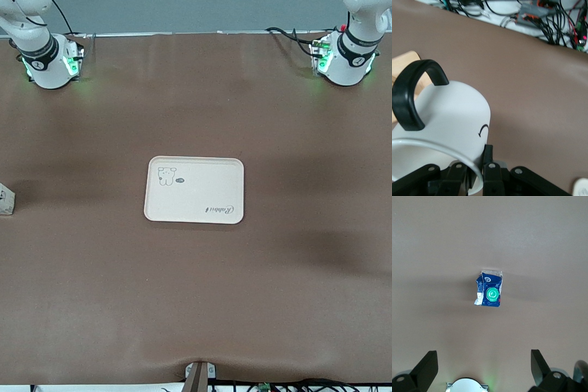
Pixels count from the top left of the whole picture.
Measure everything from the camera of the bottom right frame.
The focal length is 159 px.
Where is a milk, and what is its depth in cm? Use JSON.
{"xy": [490, 293], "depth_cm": 39.5}
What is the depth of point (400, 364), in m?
0.690
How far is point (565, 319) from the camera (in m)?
0.620
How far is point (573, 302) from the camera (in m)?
0.603
